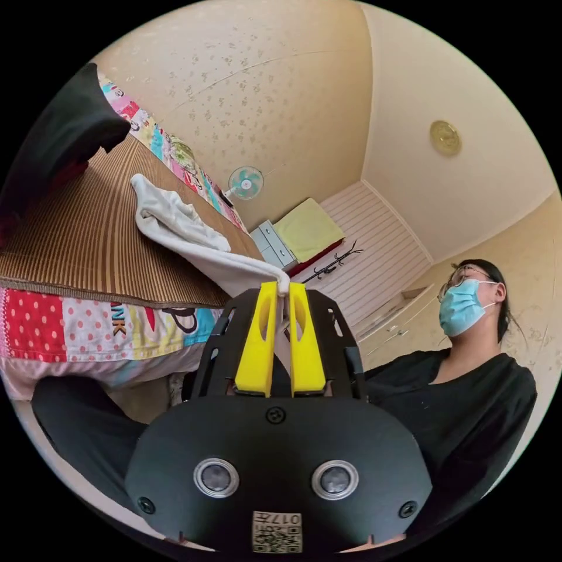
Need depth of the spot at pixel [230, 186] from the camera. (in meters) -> 1.82
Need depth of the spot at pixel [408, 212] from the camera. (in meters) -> 2.83
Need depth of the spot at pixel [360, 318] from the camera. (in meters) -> 3.23
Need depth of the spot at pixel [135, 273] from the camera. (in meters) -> 0.29
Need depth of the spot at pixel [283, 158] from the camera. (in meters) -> 2.05
